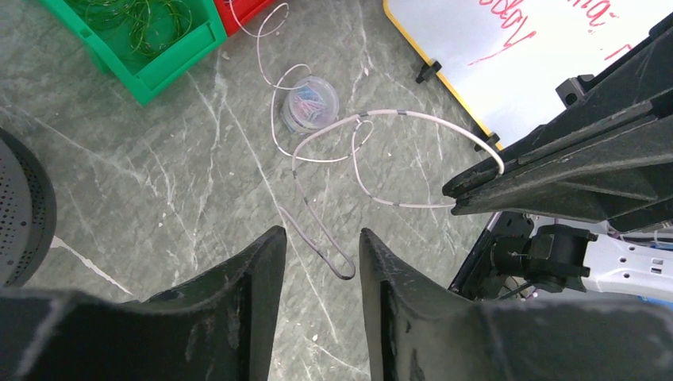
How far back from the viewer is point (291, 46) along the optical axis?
444mm

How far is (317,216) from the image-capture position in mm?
441

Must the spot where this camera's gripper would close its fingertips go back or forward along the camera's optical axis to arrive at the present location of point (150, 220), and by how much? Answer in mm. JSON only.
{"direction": "forward", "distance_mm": 210}

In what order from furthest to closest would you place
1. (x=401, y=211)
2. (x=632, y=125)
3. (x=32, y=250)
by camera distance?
(x=401, y=211) → (x=32, y=250) → (x=632, y=125)

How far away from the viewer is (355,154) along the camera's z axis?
18.64 inches

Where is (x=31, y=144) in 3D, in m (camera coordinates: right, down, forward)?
(-0.289, -0.045, 0.321)

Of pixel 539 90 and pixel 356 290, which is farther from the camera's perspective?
pixel 539 90

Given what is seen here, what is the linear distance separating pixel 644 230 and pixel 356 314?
35.8cm

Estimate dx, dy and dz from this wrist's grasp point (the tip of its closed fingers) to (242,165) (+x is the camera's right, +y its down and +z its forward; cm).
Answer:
(-10.4, -5.0, 25.6)

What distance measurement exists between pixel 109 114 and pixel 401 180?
1.215 feet

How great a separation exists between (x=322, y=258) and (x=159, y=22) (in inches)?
13.03

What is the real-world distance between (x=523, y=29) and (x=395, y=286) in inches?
20.42

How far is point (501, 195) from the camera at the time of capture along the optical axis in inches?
4.90

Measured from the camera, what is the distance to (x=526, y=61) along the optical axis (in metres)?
0.485

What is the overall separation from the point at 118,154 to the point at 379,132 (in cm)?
32.4

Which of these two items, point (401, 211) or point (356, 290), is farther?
point (401, 211)

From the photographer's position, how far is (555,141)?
0.117m

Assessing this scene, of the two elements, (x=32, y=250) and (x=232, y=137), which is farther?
(x=232, y=137)

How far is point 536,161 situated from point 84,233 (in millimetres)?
387

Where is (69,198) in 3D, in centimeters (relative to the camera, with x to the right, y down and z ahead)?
(-26.0, 0.6, 33.0)

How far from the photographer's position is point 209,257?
1.252ft

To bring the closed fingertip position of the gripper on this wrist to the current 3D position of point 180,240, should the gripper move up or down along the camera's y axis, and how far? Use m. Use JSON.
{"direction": "down", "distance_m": 0.035}

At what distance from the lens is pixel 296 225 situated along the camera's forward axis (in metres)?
0.428

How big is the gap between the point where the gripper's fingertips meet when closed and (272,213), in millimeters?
277

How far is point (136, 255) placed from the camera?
1.152 feet

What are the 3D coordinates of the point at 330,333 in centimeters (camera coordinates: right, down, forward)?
(-0.7, 18.0, 43.7)

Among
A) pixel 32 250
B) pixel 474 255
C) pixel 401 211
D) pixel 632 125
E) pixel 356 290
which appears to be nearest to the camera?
pixel 632 125
